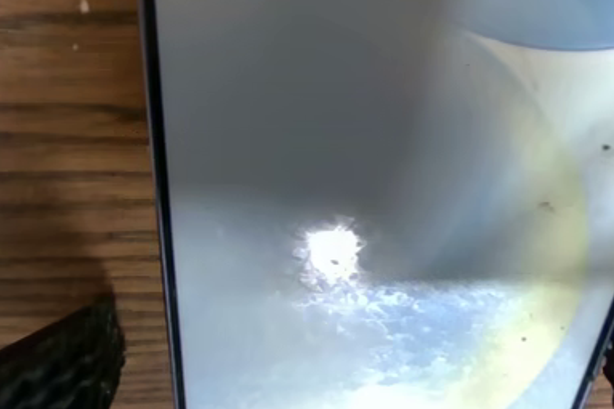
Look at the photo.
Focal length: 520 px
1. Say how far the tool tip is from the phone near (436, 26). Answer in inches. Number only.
2.3
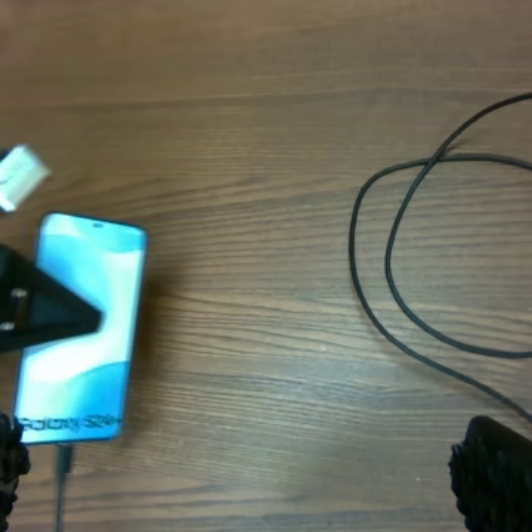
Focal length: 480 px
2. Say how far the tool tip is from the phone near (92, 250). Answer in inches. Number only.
10.7
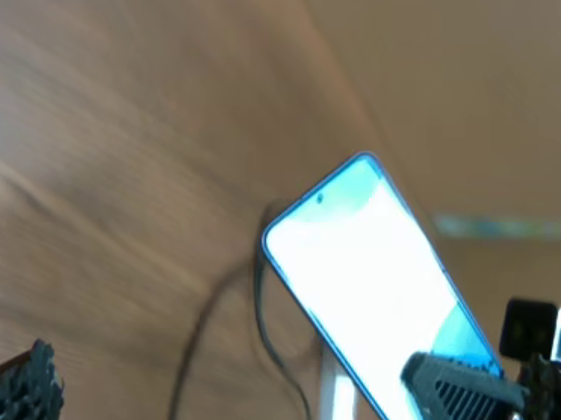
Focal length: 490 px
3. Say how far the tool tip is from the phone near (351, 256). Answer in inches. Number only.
6.3
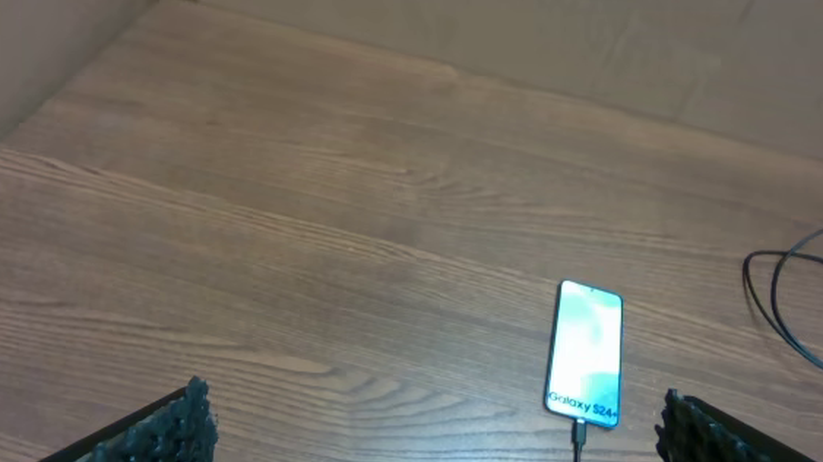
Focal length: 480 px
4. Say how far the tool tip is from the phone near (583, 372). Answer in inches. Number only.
17.3
